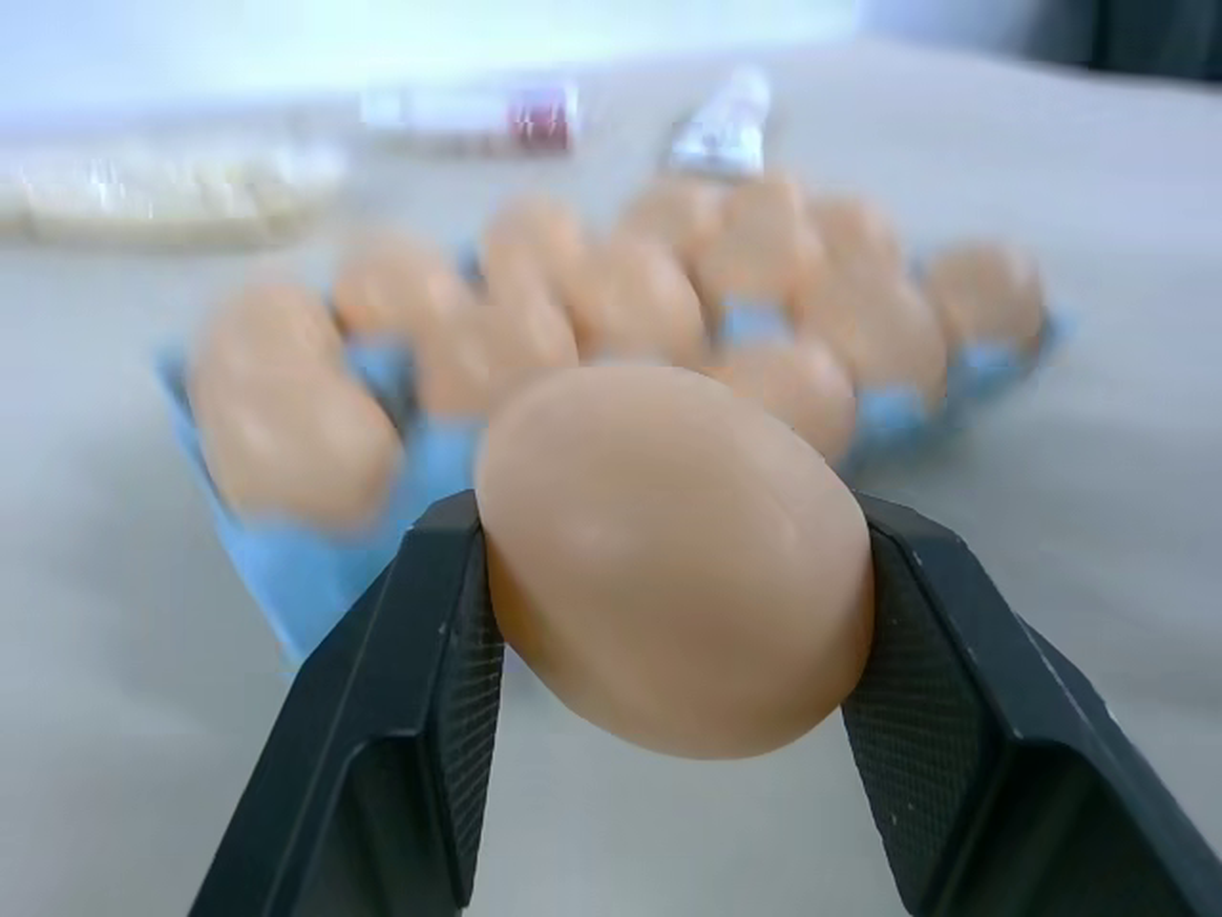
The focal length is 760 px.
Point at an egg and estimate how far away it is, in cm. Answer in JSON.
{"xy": [680, 581], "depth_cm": 7.5}
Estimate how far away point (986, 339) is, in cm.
21.8
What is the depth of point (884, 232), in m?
0.253
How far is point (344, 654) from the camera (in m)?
0.067
